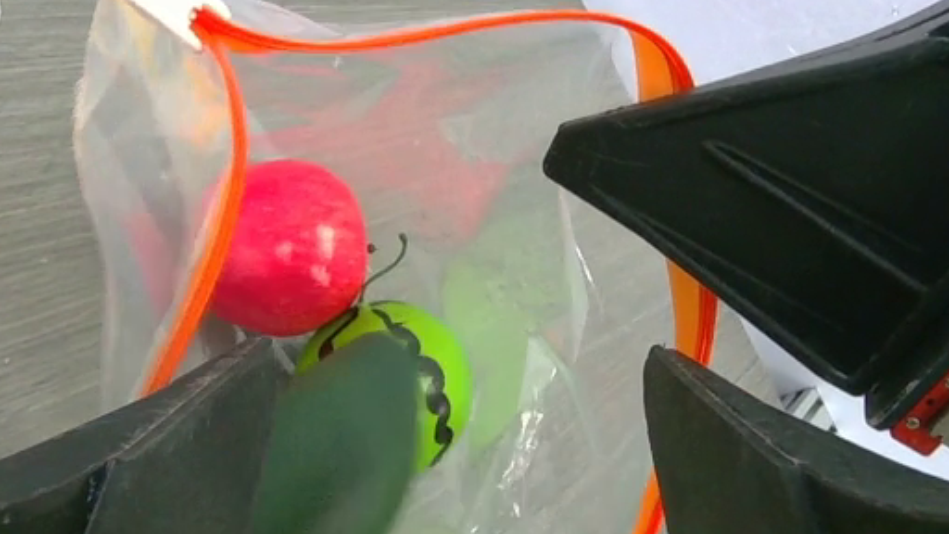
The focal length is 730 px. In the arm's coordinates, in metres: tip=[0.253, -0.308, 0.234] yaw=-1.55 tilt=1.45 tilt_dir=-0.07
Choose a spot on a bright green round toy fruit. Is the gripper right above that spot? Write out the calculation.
Bright green round toy fruit: at (377, 317)
Where the gripper would land: (129, 523)
Offset right in the picture: about 0.069 m
Offset up in the picture: about 0.091 m
Picture right, in the arm's axes = (cos(yaw), sin(yaw)) = (cos(-1.55), sin(-1.55)) = (0.021, -1.000)
Picture up, in the arm's axes = (-sin(yaw), cos(yaw)) = (1.000, 0.021)
Move = offset right * picture right + offset up * picture up = 0.069 * (0.021, -1.000) + 0.091 * (1.000, 0.021) = (0.092, -0.067) m
New position = tip + move = (0.253, -0.308) + (0.092, -0.067) = (0.345, -0.375) m
Length of the move = sqrt(0.092^2 + (-0.067)^2) = 0.114 m
Lined up (within 0.02 m)? 0.114 >= 0.02, so no
